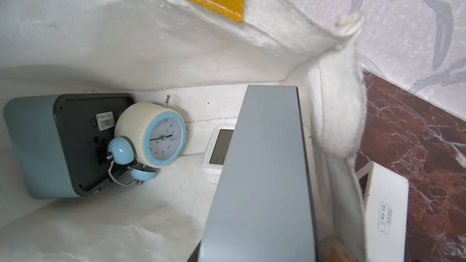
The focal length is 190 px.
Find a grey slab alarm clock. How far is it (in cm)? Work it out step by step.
Location: (75, 134)
Edges: (92, 94), (99, 190)
Size in the image = √((99 − 92)² + (190 − 94)²) = 96 px
Actual size ≈ 10.6 cm
Distance = focal length × actual size ÷ size in the image = 190 × 10.6 ÷ 96 = 21.0 cm
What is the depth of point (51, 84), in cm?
20.7
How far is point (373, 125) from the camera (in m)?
0.365
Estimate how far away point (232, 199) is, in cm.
7.9
